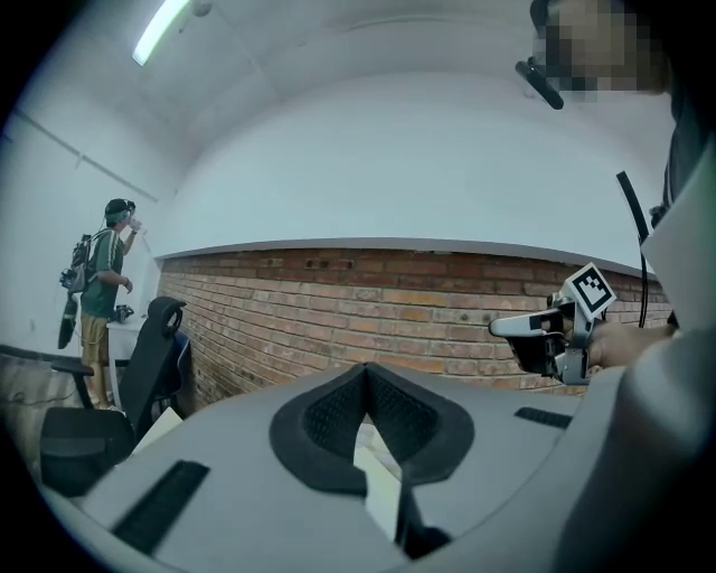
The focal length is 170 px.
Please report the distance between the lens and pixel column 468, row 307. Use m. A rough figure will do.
roughly 0.55 metres

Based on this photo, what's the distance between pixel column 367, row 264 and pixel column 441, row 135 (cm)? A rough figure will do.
roughly 68 centimetres

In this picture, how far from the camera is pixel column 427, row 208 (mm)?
roughly 516 millimetres

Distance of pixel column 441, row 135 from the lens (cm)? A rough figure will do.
roughly 57 centimetres

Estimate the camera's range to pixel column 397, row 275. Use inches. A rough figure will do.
roughly 25 inches

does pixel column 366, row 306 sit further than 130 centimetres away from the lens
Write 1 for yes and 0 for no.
0

